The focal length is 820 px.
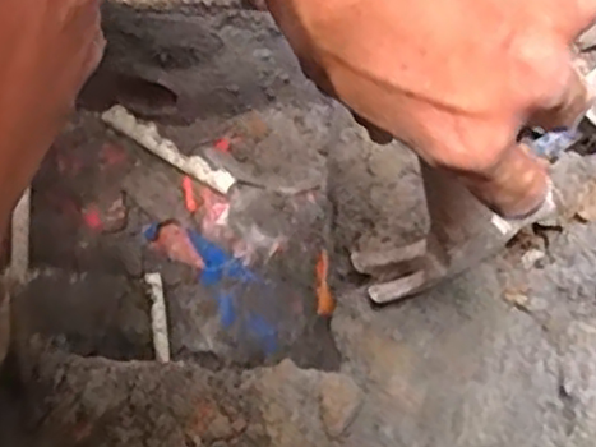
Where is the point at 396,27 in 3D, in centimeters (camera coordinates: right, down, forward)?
(2.4, -4.9, 20.9)

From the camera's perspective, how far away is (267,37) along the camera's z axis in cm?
85.5

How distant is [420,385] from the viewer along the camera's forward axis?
1.570 ft

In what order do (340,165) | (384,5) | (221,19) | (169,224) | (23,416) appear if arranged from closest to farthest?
(384,5)
(23,416)
(340,165)
(221,19)
(169,224)

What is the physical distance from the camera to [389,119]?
0.226 metres

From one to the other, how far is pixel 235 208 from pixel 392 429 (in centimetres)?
50.6

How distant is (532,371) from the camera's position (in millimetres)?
489

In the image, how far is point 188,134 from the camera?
100.5 centimetres

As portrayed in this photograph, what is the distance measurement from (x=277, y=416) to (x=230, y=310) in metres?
0.411

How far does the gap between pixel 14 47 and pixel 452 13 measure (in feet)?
0.344

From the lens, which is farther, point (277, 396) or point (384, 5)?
point (277, 396)

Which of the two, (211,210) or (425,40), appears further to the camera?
(211,210)

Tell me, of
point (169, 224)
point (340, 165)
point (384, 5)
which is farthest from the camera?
point (169, 224)

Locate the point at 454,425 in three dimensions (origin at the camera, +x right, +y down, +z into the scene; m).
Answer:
(0.090, 0.117, 0.472)

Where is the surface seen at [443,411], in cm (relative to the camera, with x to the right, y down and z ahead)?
(8.4, 10.9, 47.5)

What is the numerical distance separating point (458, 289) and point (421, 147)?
298 mm

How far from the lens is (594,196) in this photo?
0.561m

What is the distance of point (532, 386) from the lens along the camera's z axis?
48.2 cm

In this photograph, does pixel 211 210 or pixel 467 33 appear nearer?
pixel 467 33

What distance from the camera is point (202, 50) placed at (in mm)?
878

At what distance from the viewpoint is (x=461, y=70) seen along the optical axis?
21.5cm

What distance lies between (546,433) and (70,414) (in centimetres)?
27.7

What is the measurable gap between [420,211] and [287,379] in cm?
13.7
